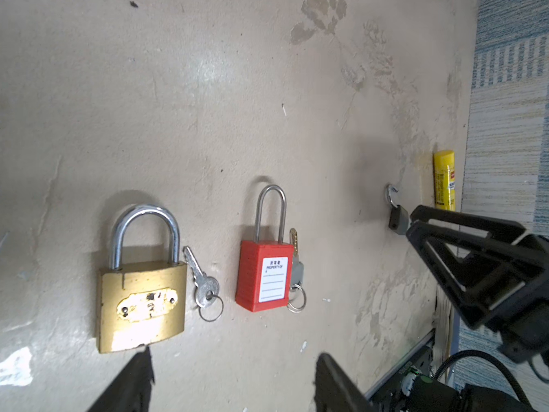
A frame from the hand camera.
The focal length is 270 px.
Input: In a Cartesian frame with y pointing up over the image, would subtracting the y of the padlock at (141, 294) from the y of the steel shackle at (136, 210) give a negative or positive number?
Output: Positive.
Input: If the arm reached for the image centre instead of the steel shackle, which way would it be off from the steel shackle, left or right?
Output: Right.
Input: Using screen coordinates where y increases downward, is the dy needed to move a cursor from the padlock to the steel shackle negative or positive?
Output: Negative.
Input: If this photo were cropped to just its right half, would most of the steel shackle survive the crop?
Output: No.
